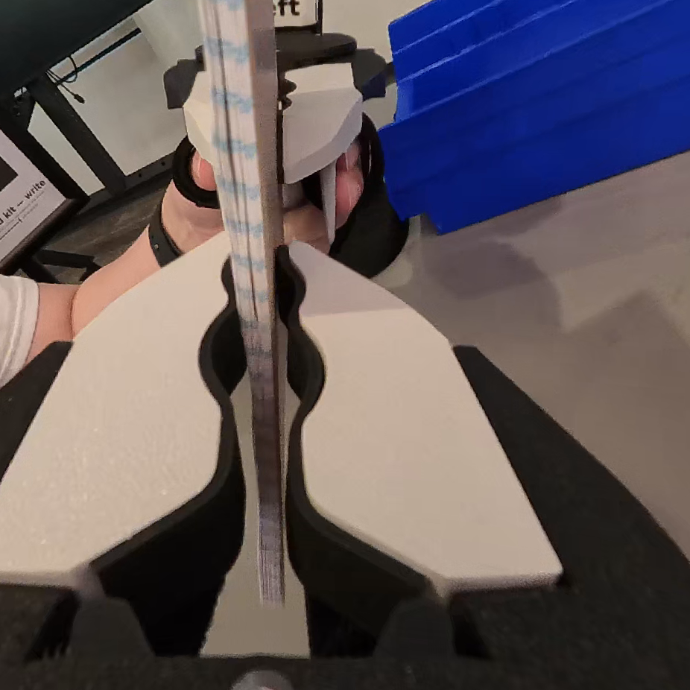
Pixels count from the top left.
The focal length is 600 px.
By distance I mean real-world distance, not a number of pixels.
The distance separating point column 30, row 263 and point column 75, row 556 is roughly 86.7 centimeters.
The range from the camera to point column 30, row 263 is 80.2 centimeters.
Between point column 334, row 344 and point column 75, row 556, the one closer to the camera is point column 75, row 556.
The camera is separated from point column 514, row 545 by 7.1 centimeters.
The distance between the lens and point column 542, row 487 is 7.8 centimeters.
